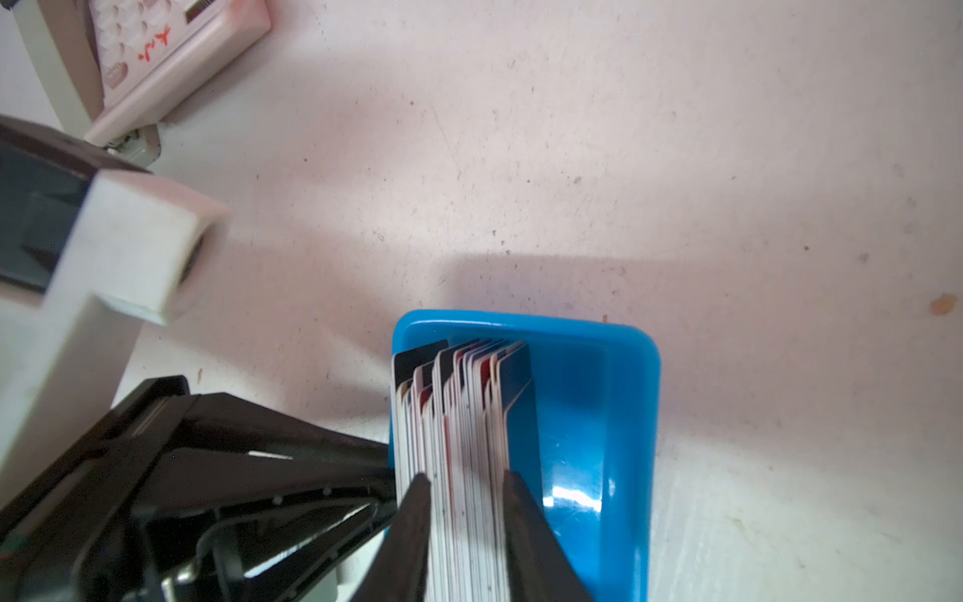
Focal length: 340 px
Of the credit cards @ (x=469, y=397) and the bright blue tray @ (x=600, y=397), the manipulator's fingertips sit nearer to the credit cards.
